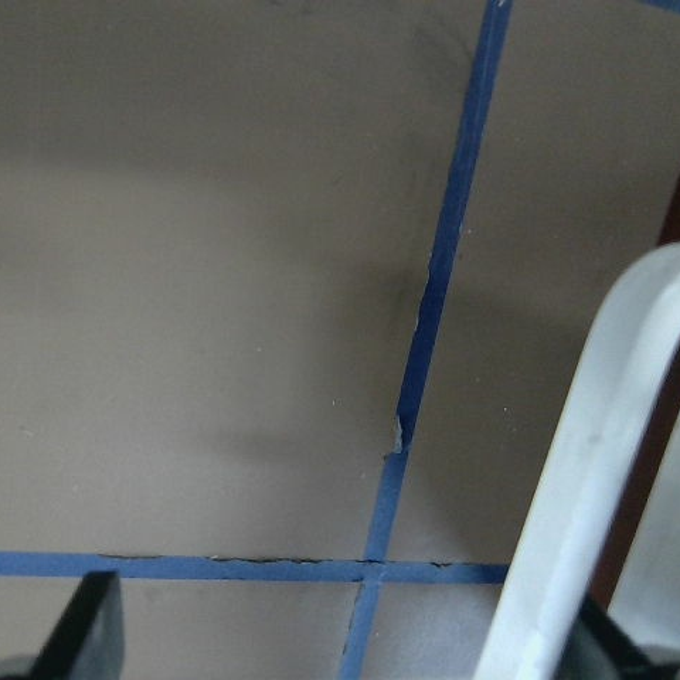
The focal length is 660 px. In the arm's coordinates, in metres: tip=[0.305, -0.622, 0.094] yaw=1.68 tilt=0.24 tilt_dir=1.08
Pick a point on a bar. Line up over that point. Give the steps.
Bar: pixel (577, 468)
Spot straight below the gripper: (251, 439)
Offset right in the image ~ 0.040 m
Offset up in the image ~ 0.042 m, after correcting for the viewing angle (in raw pixels, the point is below the landing spot)
Image right, in the arm's axes = (cos(yaw), sin(yaw)) = (cos(1.68), sin(1.68)) = (-0.109, 0.994)
Image up, in the arm's axes = (-sin(yaw), cos(yaw)) = (-0.994, -0.109)
Move = offset right * image right + offset up * image up = 0.040 * (-0.109, 0.994) + 0.042 * (-0.994, -0.109) = (-0.046, 0.035) m
Target = tip + move = (0.305, -0.622) + (-0.046, 0.035) = (0.259, -0.587) m
Length of the move = sqrt((-0.046)**2 + 0.035**2) = 0.058 m
Already lined up (within 0.02 m)? 0.058 >= 0.02, so no
